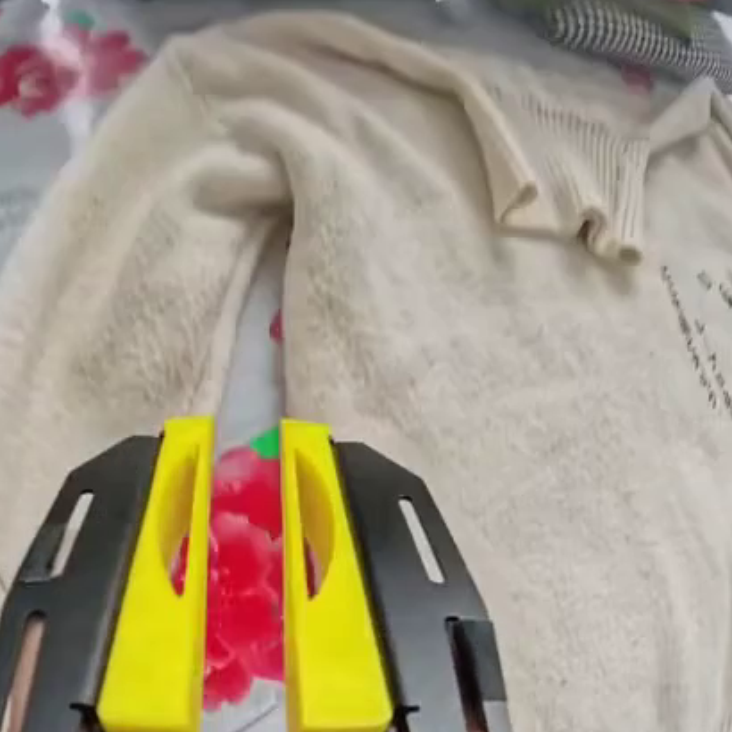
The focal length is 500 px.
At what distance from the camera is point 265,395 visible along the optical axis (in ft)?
1.085

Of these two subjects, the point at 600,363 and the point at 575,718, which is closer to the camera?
the point at 575,718

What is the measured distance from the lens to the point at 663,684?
29.6cm

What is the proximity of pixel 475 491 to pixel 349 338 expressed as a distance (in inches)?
5.06

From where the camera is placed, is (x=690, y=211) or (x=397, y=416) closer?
(x=397, y=416)

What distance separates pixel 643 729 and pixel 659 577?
0.112 metres

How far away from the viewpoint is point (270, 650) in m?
0.268

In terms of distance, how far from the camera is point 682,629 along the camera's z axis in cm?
31.7

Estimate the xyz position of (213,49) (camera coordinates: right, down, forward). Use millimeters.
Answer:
(-136, -321, 435)

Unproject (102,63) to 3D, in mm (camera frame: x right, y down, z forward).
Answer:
(-264, -339, 443)

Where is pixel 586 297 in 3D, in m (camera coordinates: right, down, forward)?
(0.186, -0.059, 0.408)

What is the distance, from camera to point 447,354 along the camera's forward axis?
349mm

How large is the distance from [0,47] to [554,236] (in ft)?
2.119

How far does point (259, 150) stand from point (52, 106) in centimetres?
24.2

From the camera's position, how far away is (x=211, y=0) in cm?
52.3

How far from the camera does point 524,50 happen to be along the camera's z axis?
0.611m

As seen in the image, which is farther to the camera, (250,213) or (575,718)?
(250,213)

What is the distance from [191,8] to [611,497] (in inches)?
26.46

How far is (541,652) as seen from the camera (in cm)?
28.5

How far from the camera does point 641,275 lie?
44.0cm

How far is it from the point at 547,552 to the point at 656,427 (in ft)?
0.491
